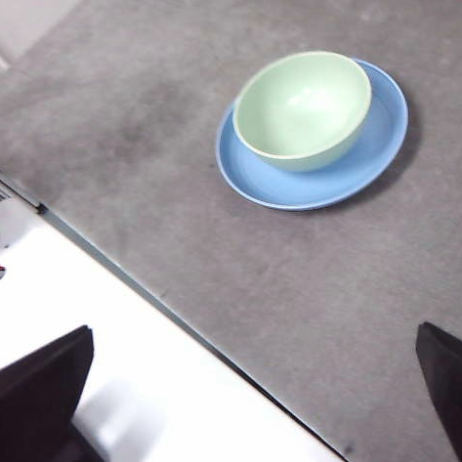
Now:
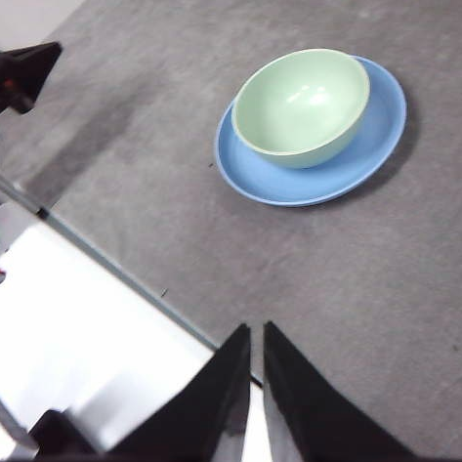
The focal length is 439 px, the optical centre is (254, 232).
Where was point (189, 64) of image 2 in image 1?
[190, 63]
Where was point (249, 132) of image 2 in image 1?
[250, 134]
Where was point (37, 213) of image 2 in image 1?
[36, 209]
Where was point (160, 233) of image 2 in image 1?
[160, 234]
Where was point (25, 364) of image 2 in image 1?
hidden
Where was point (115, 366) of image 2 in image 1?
[114, 367]
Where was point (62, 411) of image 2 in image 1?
hidden
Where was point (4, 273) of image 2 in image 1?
[4, 270]
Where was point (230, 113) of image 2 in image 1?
[231, 114]
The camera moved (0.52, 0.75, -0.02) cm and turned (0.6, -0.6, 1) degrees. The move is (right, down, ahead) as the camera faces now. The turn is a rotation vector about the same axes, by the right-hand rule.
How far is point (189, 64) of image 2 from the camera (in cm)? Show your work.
Match in image 1: (190, 63)
Lens distortion: small
With the camera's turn undone = (190, 63) rotated by (-0.6, 0.6, -1) degrees = (192, 70)
Parallax in y = 70 - 64 = 6 px, too small to triangulate
Estimated depth ~ 60.8 cm
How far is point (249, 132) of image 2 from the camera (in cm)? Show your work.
Match in image 1: (250, 134)
Lens distortion: small
With the camera's turn undone = (250, 134) rotated by (-0.6, 0.6, -1) degrees = (253, 139)
Parallax in y = 139 - 132 = 7 px, too small to triangulate
Estimated depth ~ 45.0 cm
